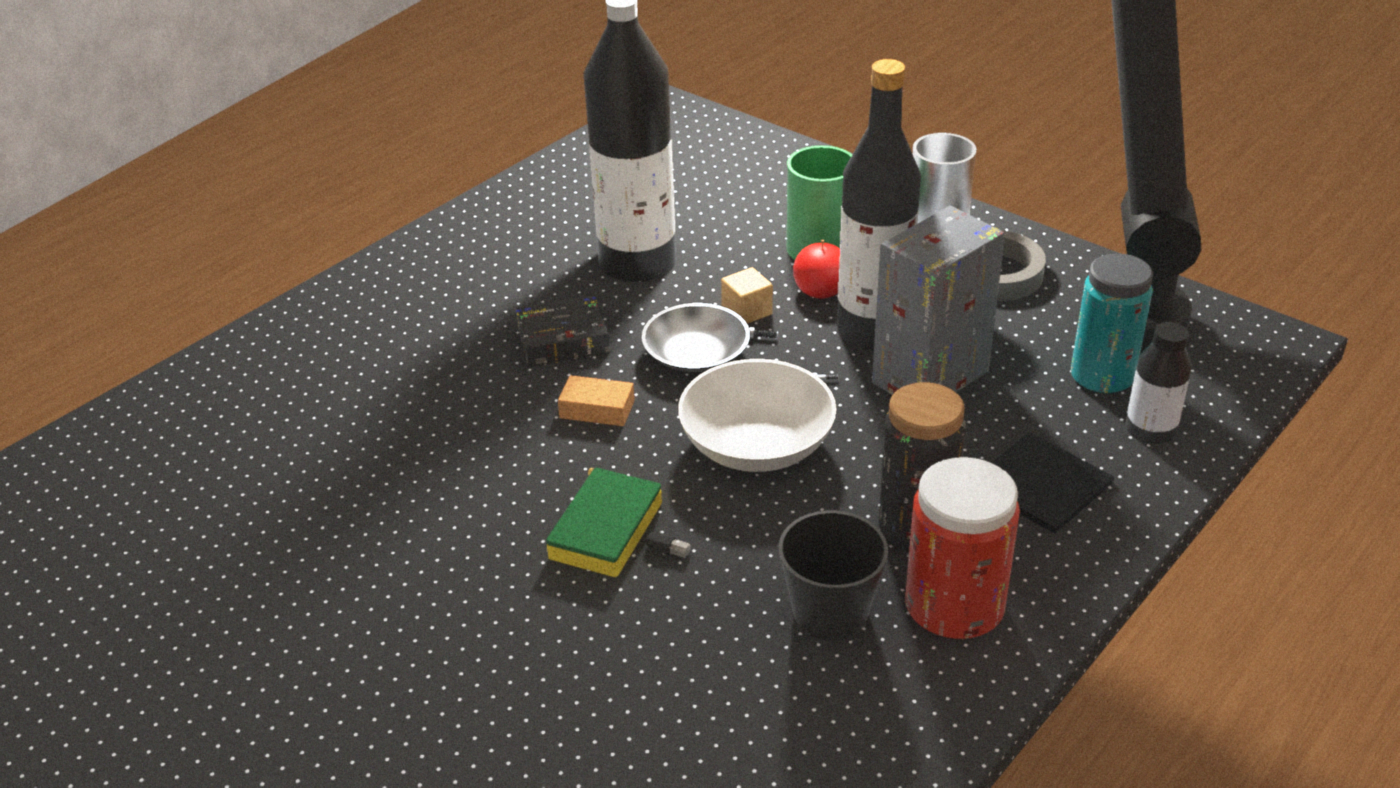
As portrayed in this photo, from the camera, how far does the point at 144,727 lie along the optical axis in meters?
1.170

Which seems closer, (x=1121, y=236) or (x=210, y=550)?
(x=210, y=550)

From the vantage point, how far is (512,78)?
3750 mm

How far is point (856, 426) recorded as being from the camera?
143.6 centimetres

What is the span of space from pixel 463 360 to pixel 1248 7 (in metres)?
3.139

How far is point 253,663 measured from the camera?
4.001 ft

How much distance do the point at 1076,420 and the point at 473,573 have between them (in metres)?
0.596

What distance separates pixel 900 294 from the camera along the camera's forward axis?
1394 millimetres

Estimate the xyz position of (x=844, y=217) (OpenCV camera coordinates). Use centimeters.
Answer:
(14.3, -17.5, 146.1)

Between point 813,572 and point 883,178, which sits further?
point 883,178

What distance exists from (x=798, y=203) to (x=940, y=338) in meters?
0.291

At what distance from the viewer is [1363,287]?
294.0 cm

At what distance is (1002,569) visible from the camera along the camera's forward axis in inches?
46.35

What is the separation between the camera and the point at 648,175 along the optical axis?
1.560 metres

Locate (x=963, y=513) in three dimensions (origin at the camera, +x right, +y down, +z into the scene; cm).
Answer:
(20.4, 9.2, 114.2)

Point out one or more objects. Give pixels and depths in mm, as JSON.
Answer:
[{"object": "box", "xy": [562, 330], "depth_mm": 1527}, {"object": "bottle", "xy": [874, 204], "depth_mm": 1423}]

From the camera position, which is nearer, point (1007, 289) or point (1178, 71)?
point (1178, 71)

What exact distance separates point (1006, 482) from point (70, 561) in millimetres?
823
